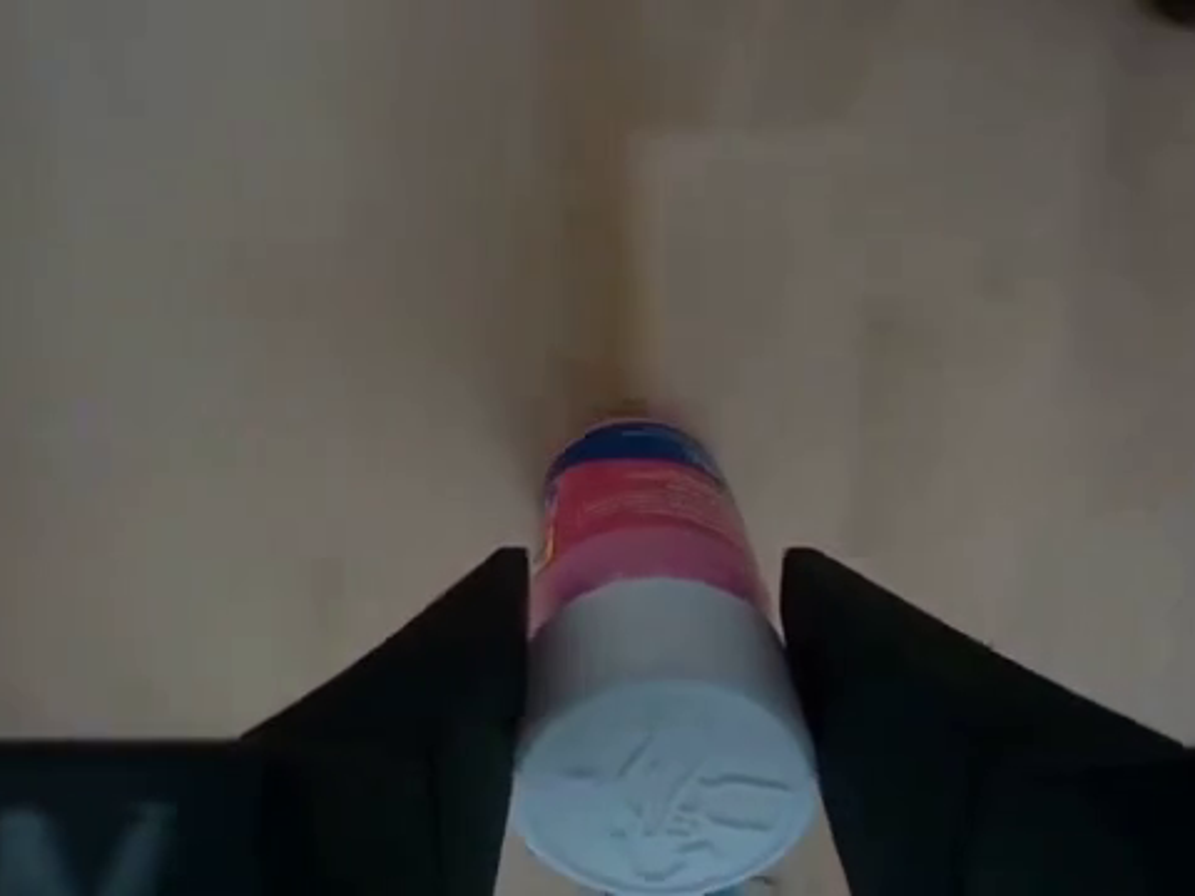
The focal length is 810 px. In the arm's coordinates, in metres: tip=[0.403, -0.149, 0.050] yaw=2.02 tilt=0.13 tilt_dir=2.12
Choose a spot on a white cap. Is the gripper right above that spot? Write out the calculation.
White cap: at (648, 660)
Going straight down, the gripper lands at: (664, 596)
Gap right in the image: about -0.008 m
Gap up in the image: about 0.007 m (measured parallel to the ground, though from here the point appears below the landing spot)
Image right, in the arm's axes = (cos(yaw), sin(yaw)) = (cos(2.02), sin(2.02)) = (-0.434, 0.901)
Image up, in the arm's axes = (-sin(yaw), cos(yaw)) = (-0.901, -0.434)
Move = gap right * image right + gap up * image up = -0.008 * (-0.434, 0.901) + 0.007 * (-0.901, -0.434) = (-0.003, -0.010) m
New position = tip + move = (0.403, -0.149) + (-0.003, -0.010) = (0.400, -0.159) m
Distance to move = sqrt((-0.003)^2 + (-0.010)^2) = 0.010 m
Lined up (within 0.02 m)? 0.010 < 0.02, so yes
